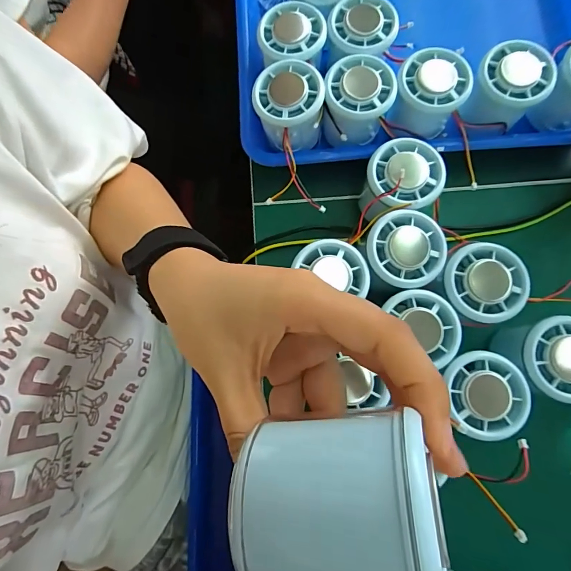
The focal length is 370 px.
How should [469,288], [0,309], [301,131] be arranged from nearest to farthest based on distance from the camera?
[0,309], [469,288], [301,131]

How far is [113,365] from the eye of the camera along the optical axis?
32.7cm

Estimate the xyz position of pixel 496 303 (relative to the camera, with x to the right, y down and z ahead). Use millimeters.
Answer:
(147, 13, 261)

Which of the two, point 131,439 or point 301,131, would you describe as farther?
point 131,439

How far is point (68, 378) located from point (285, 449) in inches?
9.07

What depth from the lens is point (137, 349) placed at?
342mm

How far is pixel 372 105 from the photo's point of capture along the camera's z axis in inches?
11.39

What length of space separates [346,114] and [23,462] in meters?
0.33

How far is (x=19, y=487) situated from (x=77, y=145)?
23.2cm

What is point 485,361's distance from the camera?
10.00 inches

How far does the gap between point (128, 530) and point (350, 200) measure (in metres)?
0.41

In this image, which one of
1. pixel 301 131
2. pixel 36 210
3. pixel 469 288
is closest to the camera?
pixel 36 210

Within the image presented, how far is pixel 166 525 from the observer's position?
1.272ft

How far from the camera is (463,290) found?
0.27 meters

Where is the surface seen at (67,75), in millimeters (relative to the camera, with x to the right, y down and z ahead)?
(-164, -157, 270)

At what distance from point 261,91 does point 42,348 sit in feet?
0.81

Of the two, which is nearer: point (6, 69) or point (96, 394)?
point (6, 69)

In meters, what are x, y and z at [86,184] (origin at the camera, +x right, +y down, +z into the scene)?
(-0.147, -0.074, 0.265)

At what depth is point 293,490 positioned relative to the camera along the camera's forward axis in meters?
0.11

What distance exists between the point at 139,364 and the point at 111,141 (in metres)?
0.20

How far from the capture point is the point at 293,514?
0.11 m

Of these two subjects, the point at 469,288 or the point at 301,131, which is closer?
the point at 469,288

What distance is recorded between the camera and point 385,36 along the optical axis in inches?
11.79
